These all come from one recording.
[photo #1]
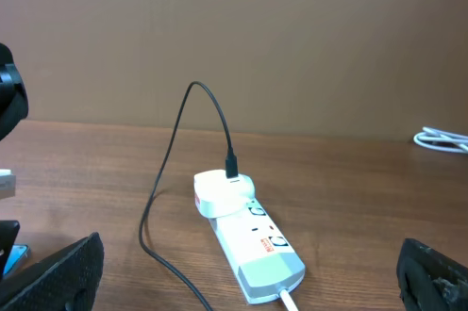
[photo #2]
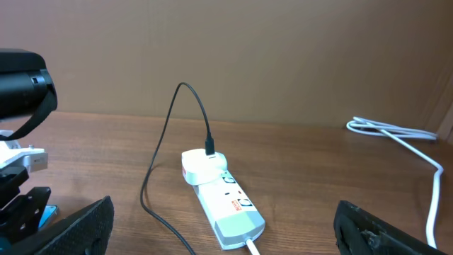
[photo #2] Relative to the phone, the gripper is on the right.
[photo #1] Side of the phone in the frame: left.
